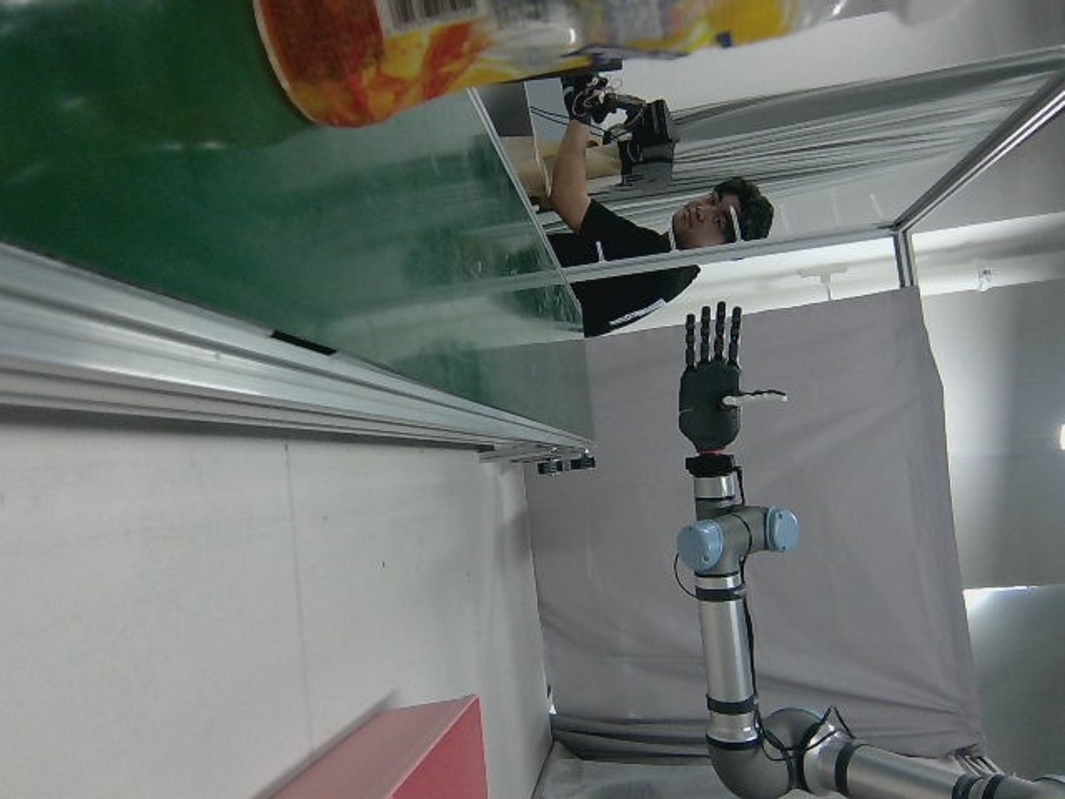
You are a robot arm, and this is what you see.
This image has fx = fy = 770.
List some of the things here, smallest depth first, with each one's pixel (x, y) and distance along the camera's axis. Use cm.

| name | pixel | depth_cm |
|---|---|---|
| plastic drink bottle | [340, 62] | 24.3 |
| red box | [428, 751] | 64.4 |
| gray curtain | [866, 620] | 169.1 |

